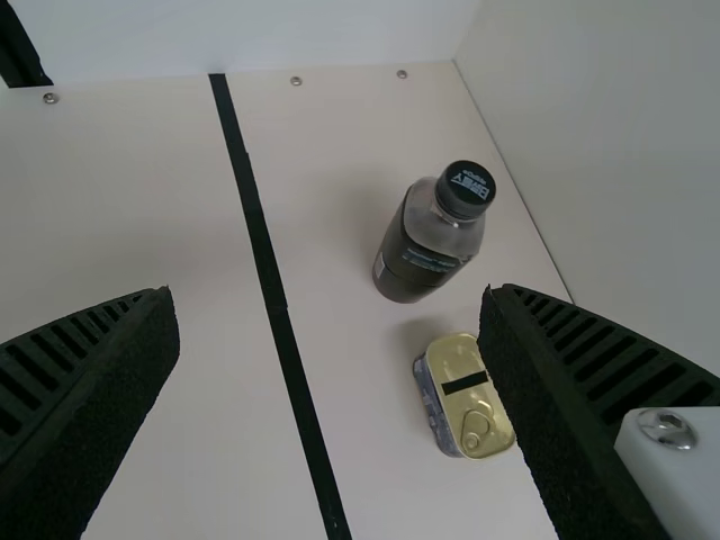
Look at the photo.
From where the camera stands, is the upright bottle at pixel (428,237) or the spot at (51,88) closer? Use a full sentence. Looking at the upright bottle at pixel (428,237) and the spot at (51,88), the camera sits closer to the upright bottle at pixel (428,237).
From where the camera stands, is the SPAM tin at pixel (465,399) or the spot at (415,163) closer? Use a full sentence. Looking at the SPAM tin at pixel (465,399) and the spot at (415,163), the camera sits closer to the SPAM tin at pixel (465,399).
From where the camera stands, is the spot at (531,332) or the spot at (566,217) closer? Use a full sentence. Looking at the spot at (531,332) and the spot at (566,217), the camera sits closer to the spot at (531,332).
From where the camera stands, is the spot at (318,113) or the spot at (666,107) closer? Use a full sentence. Looking at the spot at (318,113) and the spot at (666,107), the camera sits closer to the spot at (666,107).
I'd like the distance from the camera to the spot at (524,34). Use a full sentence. The image puts the spot at (524,34) at a depth of 0.48 m.
